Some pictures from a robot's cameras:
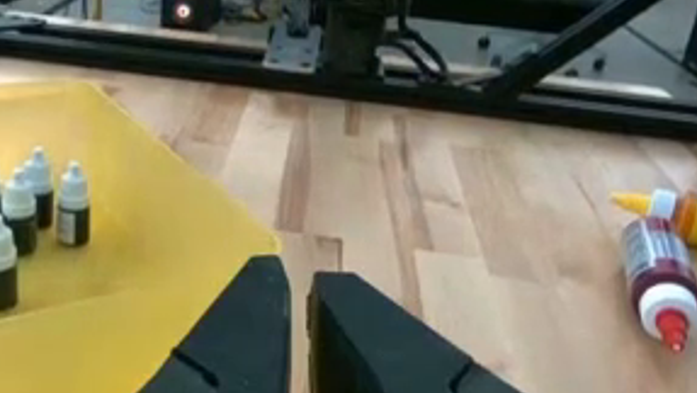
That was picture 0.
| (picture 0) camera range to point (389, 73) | 96.1 centimetres. |
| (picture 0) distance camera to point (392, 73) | 96.2 centimetres. |
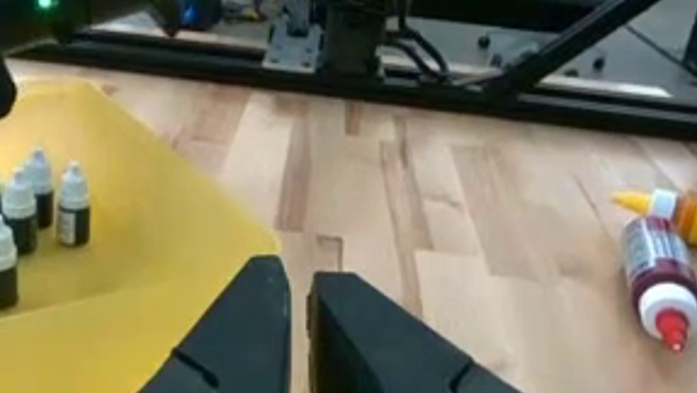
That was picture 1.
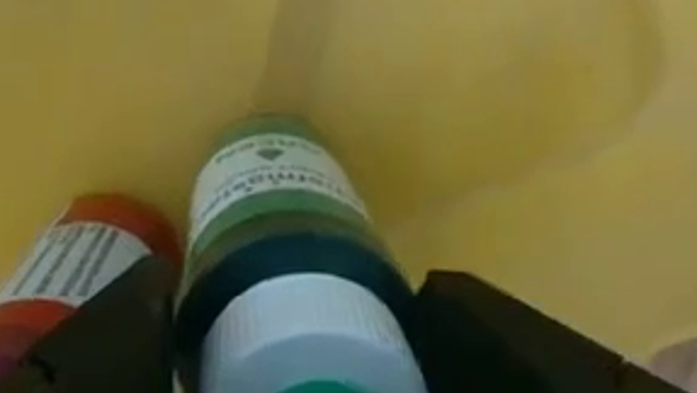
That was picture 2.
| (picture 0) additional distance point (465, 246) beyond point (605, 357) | 9.7 centimetres. |
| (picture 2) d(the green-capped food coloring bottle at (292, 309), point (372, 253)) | 1.8 centimetres. |
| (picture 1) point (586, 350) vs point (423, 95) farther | Point (423, 95). |
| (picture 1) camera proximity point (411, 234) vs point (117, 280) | Point (117, 280). |
